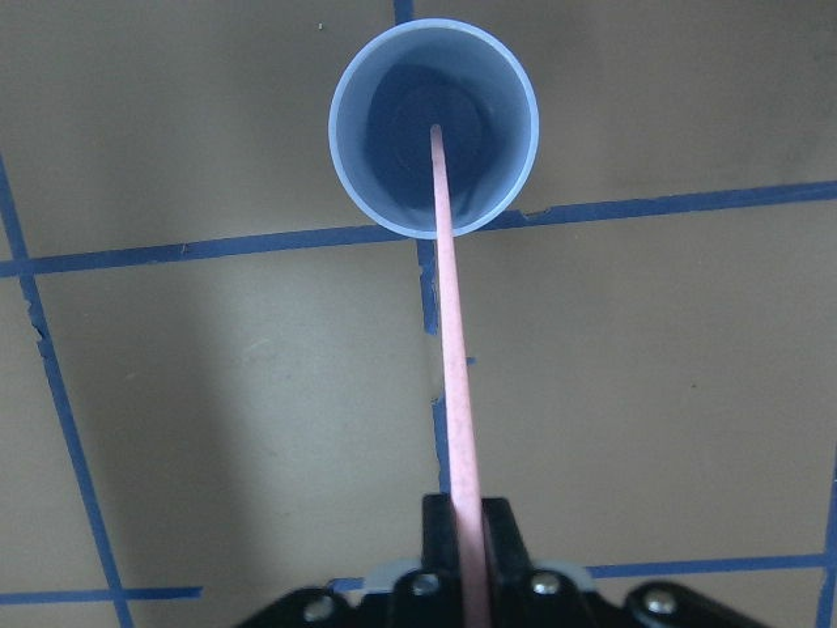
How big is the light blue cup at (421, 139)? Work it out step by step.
Actual size ≈ 7.8 cm
Opposite edges: (357, 204), (509, 53)
Size in the image = √((509 - 357)² + (204 - 53)²) = 214 px
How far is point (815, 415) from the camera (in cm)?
36.4
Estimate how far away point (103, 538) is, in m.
0.419
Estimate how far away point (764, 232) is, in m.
0.334
